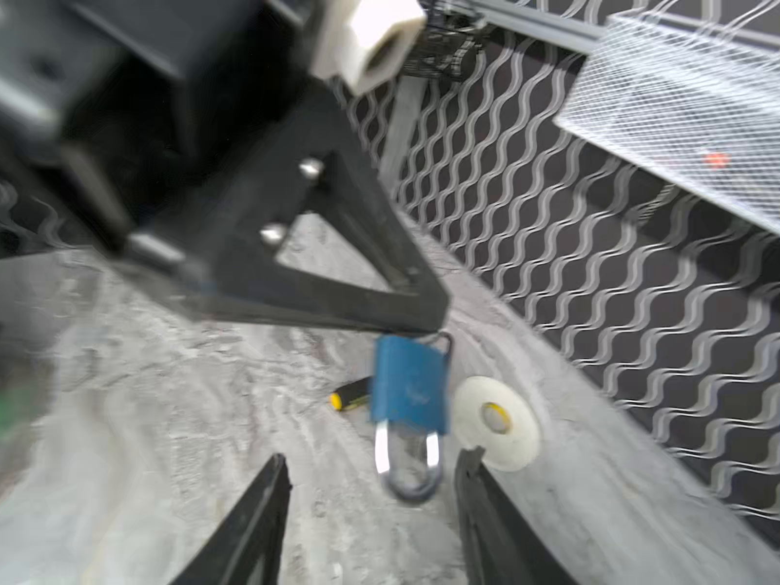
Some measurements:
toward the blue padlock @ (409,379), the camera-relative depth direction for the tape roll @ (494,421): closer
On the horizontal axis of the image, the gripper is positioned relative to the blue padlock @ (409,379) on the left.
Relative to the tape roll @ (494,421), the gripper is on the left.
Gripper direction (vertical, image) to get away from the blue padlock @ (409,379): down.
